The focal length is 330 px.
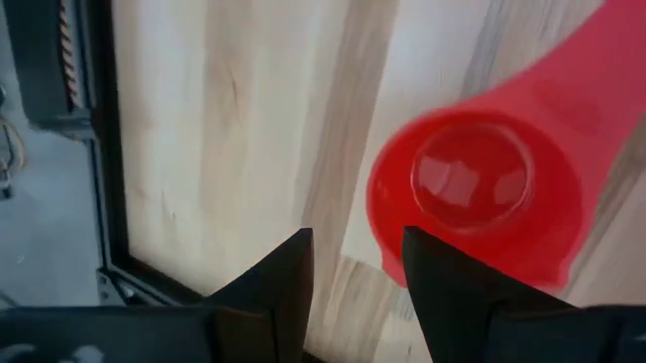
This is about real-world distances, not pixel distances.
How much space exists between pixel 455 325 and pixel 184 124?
0.25 metres

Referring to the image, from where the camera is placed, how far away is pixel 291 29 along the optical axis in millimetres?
201

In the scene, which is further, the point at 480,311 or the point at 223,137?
the point at 223,137

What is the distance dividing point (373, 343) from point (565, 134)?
0.19 metres

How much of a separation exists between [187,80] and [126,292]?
23.3 centimetres

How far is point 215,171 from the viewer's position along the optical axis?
0.26 m

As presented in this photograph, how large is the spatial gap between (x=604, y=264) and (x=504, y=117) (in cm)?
9.4

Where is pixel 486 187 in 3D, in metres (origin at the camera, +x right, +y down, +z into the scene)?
(0.085, 0.001, 0.173)

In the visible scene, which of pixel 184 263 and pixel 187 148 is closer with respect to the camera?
pixel 187 148

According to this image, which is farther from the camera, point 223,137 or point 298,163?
point 223,137

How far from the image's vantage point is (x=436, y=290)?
3.09 inches

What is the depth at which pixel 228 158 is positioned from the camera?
251 mm

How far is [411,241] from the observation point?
94 mm

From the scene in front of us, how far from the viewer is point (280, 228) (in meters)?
0.25

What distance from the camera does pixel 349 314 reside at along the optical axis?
0.806 feet

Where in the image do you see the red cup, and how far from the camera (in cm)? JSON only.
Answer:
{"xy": [474, 192], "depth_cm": 17.6}

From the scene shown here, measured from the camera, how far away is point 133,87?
0.27m

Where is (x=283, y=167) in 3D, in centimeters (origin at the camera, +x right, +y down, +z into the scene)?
(-3.0, -1.2, 23.3)
